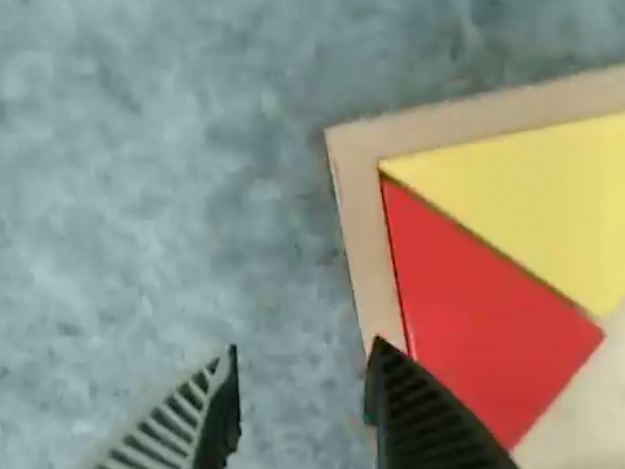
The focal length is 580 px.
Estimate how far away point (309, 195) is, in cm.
14.4
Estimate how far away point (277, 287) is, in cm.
14.9
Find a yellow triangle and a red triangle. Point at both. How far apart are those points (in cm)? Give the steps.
Yellow triangle: at (582, 199), depth ≈ 14.0 cm
Red triangle: at (502, 341), depth ≈ 14.7 cm
Gap across the image ≈ 3.8 cm
Depth gap = 14.7 − 14.0 = 0.7 cm
Total distance = √(gap across the image² + depth gap²) = √(3.8² + 0.7²) = 3.9 cm
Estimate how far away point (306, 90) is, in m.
0.139
